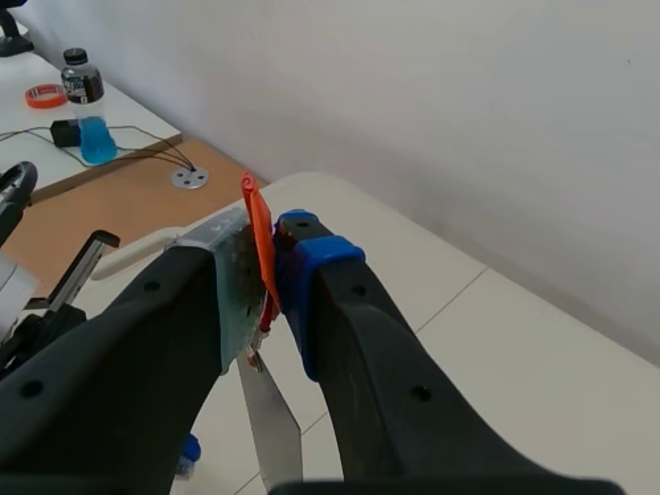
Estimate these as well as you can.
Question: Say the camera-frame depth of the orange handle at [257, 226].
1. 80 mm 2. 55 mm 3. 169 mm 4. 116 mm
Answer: 4

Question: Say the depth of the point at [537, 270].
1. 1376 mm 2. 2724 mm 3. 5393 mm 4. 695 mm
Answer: 4

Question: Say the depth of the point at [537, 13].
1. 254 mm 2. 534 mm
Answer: 2

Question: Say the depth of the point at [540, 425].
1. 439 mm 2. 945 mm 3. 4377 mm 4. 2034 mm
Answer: 1

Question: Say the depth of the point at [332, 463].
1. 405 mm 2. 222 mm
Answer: 1

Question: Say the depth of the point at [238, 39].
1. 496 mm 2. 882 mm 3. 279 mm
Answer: 2

